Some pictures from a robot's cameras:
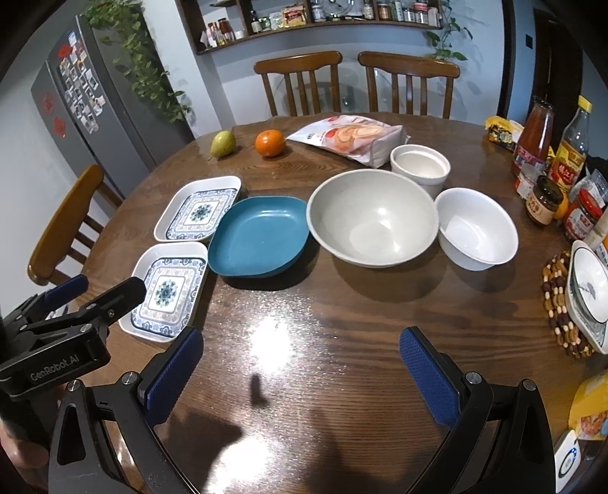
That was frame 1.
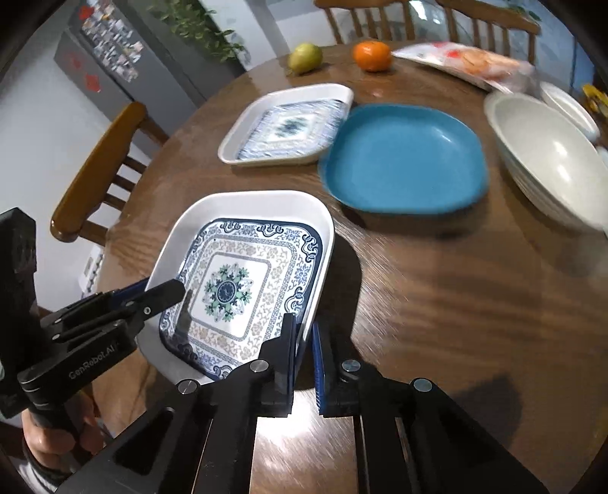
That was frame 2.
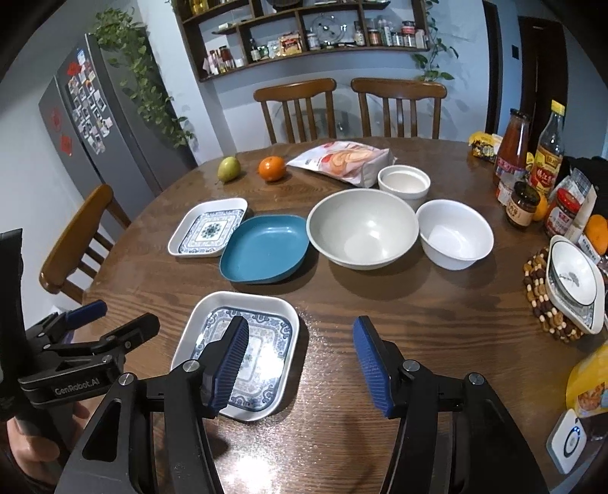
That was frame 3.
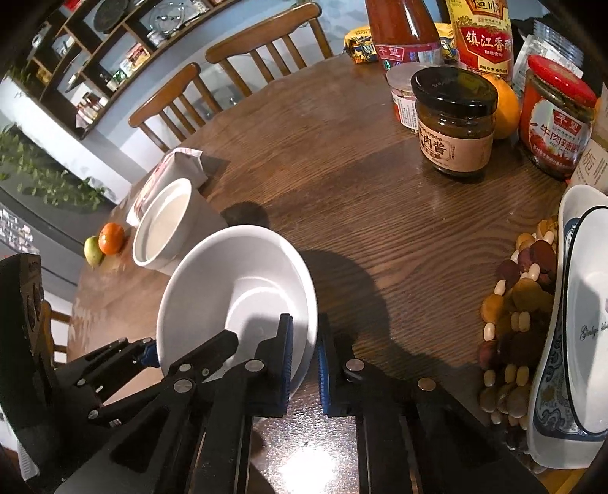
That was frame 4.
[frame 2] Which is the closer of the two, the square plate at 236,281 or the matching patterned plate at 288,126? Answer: The square plate
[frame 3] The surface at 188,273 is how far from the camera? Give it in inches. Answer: 14.4 inches
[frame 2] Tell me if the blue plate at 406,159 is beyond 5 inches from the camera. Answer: Yes
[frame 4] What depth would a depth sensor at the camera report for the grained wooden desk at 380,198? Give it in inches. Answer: 6.5 inches
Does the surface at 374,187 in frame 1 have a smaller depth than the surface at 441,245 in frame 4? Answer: No
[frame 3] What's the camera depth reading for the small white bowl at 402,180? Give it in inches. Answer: 13.7 inches
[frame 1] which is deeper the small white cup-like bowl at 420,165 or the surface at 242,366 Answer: The small white cup-like bowl at 420,165
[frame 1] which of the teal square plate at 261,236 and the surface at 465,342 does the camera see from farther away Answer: The teal square plate at 261,236
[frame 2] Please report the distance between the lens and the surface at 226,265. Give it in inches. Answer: 6.3 inches
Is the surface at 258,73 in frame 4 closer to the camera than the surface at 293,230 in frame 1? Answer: No
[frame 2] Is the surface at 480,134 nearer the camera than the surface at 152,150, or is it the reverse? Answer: The surface at 480,134
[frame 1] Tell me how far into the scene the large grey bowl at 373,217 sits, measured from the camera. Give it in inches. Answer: 11.2 inches
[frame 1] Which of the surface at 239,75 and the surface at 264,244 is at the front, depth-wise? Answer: The surface at 264,244
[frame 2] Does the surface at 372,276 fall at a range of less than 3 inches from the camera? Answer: No
